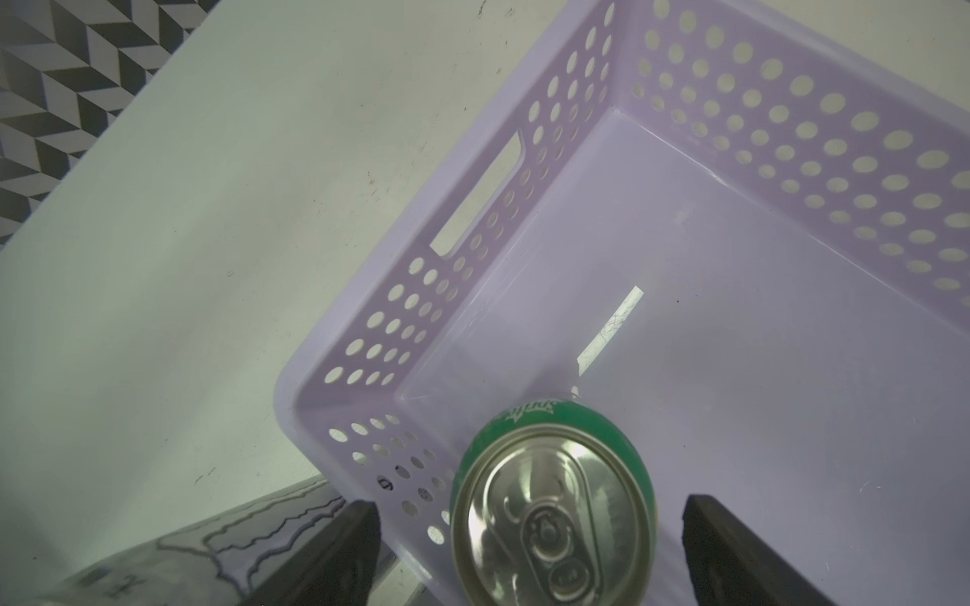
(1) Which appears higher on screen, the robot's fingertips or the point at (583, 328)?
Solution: the point at (583, 328)
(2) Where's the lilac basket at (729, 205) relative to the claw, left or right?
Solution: right
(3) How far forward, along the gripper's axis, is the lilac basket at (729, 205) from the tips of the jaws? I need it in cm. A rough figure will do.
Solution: about 15 cm
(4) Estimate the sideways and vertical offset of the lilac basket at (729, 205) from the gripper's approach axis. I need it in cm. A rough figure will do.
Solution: right 13 cm / up 5 cm
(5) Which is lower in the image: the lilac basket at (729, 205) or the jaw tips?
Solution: the jaw tips
